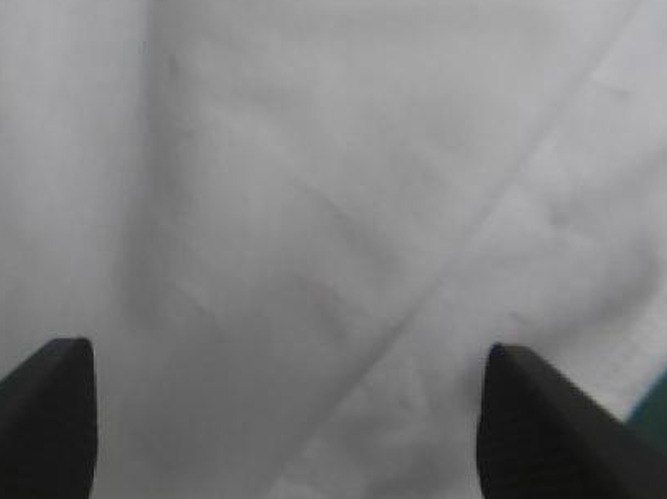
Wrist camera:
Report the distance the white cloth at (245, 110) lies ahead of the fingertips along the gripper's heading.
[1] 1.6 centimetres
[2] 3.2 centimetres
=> [2] 3.2 centimetres
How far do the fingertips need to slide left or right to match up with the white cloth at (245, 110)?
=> Left: 0.7 centimetres.
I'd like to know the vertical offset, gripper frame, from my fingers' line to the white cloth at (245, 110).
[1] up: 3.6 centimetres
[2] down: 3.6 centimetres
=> [1] up: 3.6 centimetres
